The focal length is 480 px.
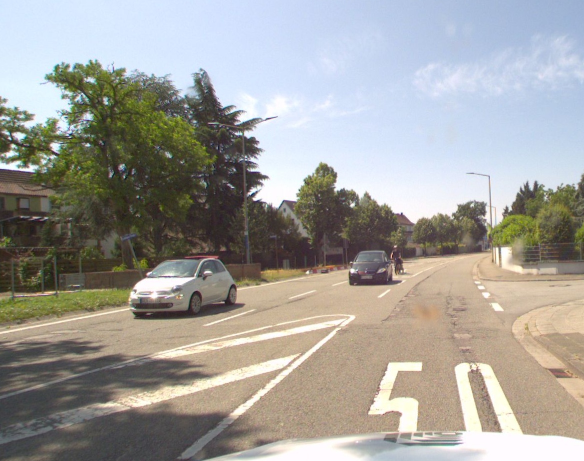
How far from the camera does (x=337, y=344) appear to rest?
8269 mm

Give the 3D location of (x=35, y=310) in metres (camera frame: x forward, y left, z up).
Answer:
(14.80, 6.40, -2.12)

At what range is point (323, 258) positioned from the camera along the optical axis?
176 feet

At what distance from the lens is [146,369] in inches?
286

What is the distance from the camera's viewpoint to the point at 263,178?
5120 centimetres

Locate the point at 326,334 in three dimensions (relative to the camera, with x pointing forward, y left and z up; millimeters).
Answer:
(9268, -712, -1960)

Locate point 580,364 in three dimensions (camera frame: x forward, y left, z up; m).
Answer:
(5.32, -3.58, -1.66)

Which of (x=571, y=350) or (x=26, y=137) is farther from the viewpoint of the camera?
(x=26, y=137)

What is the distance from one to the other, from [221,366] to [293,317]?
195 inches

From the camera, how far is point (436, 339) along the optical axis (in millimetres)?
8030

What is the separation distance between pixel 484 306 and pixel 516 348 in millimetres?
5315

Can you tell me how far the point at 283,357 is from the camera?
7351 millimetres

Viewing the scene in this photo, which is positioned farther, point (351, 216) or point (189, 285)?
point (351, 216)

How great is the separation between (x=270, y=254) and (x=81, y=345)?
4205cm

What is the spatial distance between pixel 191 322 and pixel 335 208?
4129 cm

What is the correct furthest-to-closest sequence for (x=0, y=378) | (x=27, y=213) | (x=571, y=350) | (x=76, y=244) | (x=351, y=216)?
(x=27, y=213) > (x=351, y=216) > (x=76, y=244) > (x=0, y=378) > (x=571, y=350)

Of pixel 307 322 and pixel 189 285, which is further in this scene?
pixel 189 285

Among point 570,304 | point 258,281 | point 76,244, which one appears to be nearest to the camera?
point 570,304

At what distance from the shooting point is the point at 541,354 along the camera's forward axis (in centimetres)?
632

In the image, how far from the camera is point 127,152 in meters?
35.7

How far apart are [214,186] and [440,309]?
36231 millimetres

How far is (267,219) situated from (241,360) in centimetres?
4279

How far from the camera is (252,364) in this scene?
22.9 feet
